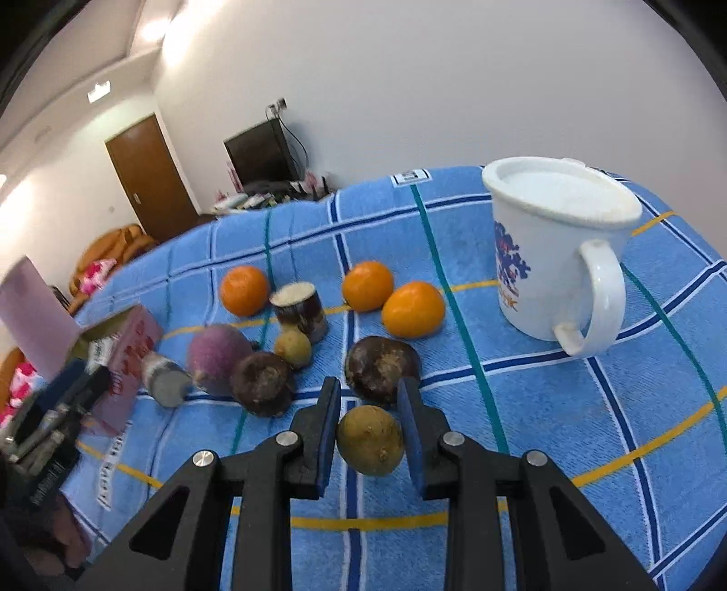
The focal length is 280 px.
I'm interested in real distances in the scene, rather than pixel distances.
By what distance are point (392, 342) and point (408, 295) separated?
3.8cm

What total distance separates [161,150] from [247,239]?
14.848 feet

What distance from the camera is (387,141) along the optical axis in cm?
113.2

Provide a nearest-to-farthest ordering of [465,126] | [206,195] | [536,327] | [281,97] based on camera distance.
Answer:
1. [536,327]
2. [465,126]
3. [281,97]
4. [206,195]

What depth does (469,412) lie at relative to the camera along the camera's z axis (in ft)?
0.45

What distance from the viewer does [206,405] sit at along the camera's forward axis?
0.18m

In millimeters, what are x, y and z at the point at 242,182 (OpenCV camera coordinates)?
(-1011, -1061, 1934)

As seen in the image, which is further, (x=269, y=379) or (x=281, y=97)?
(x=281, y=97)

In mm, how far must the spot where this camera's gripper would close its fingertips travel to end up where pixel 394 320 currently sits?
60

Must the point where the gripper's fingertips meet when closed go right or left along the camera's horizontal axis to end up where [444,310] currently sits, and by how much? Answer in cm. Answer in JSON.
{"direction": "right", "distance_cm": 4.8}

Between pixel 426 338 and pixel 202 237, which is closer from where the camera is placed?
pixel 426 338

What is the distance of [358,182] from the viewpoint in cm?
142.8

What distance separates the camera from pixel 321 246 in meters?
0.25

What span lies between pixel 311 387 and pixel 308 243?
0.453ft

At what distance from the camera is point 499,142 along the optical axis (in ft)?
2.69

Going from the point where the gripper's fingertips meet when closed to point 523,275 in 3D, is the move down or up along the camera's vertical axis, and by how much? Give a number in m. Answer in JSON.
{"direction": "up", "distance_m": 0.058}

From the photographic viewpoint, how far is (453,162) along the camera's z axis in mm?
1011

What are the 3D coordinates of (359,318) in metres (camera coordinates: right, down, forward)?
(-0.006, 0.004, 0.212)

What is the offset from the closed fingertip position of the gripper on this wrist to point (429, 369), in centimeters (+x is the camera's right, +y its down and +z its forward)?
(3.7, -0.2, 3.6)

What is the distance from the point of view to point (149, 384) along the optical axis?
0.551 feet

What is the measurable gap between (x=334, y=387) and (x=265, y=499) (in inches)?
2.30

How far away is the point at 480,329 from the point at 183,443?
22.7 centimetres

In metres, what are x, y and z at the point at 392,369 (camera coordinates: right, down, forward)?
(0.013, 0.028, 0.136)

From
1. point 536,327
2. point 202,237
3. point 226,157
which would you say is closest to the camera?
point 536,327

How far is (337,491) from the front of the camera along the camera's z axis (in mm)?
120

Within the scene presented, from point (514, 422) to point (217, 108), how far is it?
2.79 metres

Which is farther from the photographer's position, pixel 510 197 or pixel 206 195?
pixel 206 195
